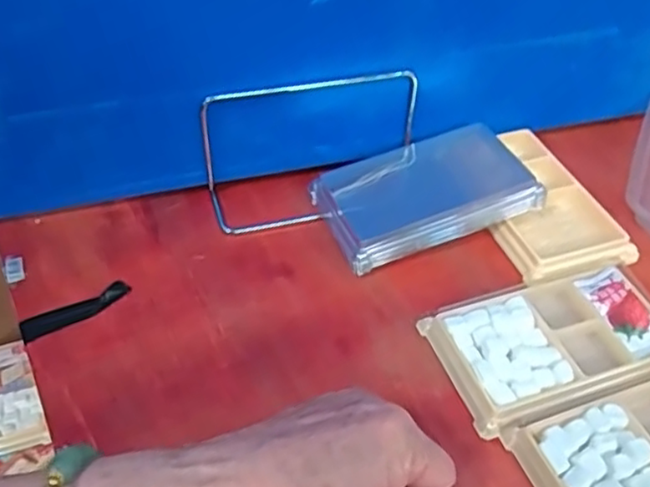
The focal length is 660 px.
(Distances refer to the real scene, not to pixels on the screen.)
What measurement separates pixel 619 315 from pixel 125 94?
12.89 inches

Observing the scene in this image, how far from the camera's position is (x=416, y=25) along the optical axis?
43.8 centimetres

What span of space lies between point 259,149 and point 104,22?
0.145 meters

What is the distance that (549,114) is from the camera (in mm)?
521

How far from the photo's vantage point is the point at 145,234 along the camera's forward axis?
0.452 m

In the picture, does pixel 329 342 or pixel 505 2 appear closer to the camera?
pixel 329 342

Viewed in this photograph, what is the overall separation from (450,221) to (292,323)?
0.406 feet

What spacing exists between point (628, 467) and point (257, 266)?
0.780 ft

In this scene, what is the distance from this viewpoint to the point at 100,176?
45.0 centimetres

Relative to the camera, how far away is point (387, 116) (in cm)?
47.7

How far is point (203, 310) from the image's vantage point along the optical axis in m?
0.400

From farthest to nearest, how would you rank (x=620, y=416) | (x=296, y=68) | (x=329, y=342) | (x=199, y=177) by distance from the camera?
(x=199, y=177)
(x=296, y=68)
(x=329, y=342)
(x=620, y=416)

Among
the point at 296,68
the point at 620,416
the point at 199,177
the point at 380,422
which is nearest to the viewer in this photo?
the point at 380,422

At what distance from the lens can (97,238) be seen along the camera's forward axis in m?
0.442

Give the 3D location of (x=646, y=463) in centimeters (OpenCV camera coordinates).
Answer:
(15.8, 10.8, 32.7)

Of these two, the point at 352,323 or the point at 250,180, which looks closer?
the point at 352,323

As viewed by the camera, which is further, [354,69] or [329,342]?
[354,69]

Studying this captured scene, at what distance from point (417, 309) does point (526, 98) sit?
0.659ft

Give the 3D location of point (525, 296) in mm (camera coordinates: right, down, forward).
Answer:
(121, 32, 400)

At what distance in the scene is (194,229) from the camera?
0.456 meters

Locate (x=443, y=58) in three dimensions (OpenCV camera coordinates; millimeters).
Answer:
(82, -128, 461)

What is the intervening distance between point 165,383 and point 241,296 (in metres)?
0.071

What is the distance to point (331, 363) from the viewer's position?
378 mm
